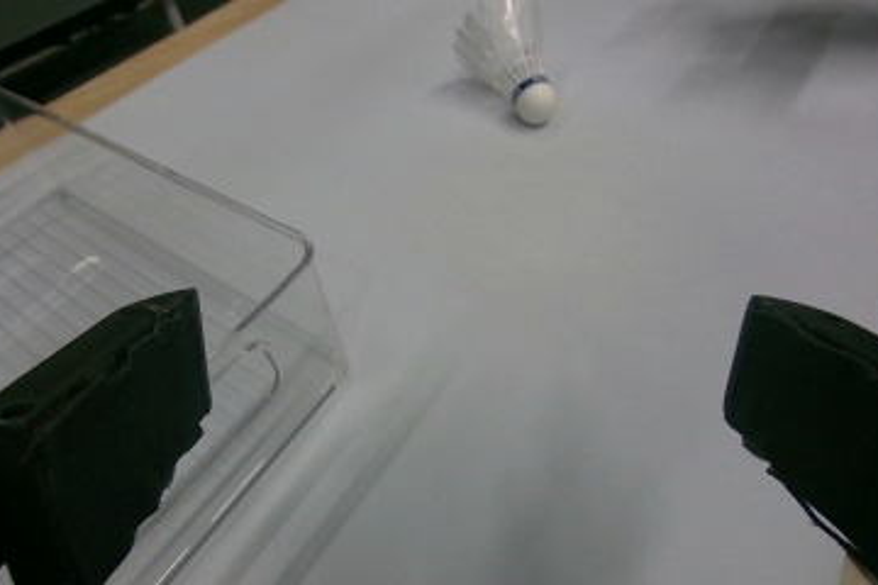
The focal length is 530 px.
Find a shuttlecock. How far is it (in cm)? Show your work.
Location: (510, 54)
Endpoints: (469, 72), (541, 57)
Size in pixels = sqrt((541 - 469)^2 + (72 - 57)^2) = 74 px
Real size: about 4.7 cm
Distance = focal length * real size / size in pixels = 530 * 4.7 / 74 = 33.7 cm
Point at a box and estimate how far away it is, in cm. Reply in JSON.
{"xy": [145, 232], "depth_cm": 29.1}
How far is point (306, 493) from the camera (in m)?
0.20
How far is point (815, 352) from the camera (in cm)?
7.1
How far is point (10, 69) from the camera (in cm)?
127.7
